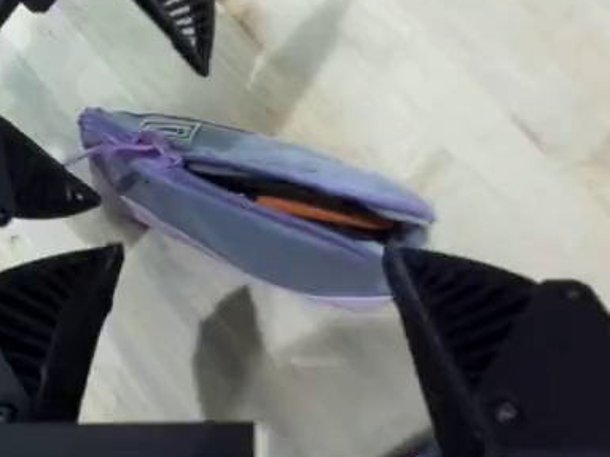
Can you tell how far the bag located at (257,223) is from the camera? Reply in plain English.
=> The bag located at (257,223) has a depth from the camera of 31.8 cm.
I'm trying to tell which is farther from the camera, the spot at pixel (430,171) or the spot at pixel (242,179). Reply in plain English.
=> Between the spot at pixel (430,171) and the spot at pixel (242,179), the one lying at greater depth is the spot at pixel (430,171).
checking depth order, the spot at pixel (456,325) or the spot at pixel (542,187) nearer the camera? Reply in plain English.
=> Comparing the spot at pixel (456,325) with the spot at pixel (542,187), the nearer to the camera is the spot at pixel (456,325).
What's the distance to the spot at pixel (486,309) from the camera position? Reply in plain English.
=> Measured from the camera, the spot at pixel (486,309) is 14.6 cm away.
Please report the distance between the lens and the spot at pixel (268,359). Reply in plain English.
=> The estimated depth of the spot at pixel (268,359) from the camera is 38.3 cm.
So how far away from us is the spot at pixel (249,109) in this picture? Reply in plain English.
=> The depth of the spot at pixel (249,109) is 40.1 cm.
